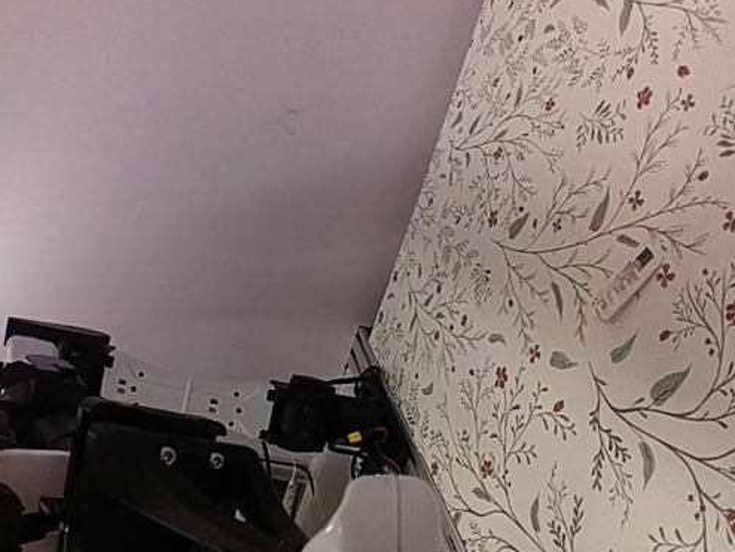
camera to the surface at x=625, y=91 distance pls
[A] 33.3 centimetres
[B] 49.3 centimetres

[A] 33.3 centimetres

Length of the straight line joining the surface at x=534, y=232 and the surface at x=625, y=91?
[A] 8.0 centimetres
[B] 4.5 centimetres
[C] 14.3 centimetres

[C] 14.3 centimetres

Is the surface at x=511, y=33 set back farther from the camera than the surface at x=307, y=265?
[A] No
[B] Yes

[A] No

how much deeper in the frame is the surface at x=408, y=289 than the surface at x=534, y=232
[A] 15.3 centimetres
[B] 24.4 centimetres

[B] 24.4 centimetres

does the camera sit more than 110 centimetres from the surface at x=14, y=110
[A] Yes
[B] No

[B] No

